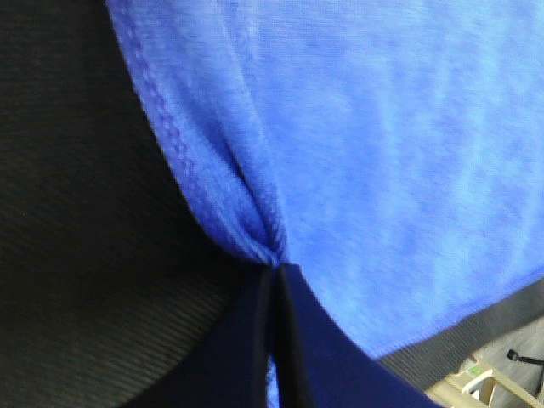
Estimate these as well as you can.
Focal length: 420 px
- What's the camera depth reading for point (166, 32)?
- About 9.4 cm.
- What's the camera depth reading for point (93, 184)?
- About 9.3 cm.
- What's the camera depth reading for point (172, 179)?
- About 10.4 cm.
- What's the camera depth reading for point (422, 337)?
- About 19.6 cm.
